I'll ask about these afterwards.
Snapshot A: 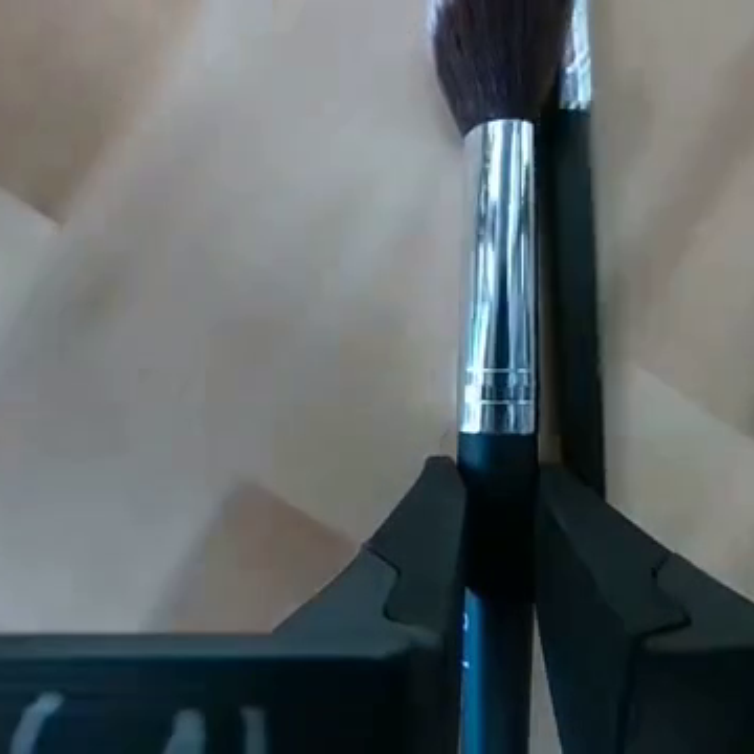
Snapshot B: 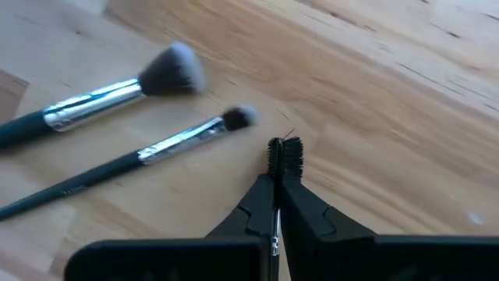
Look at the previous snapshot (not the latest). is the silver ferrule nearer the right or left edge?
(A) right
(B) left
(A)
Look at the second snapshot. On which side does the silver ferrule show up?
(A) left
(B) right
(A)
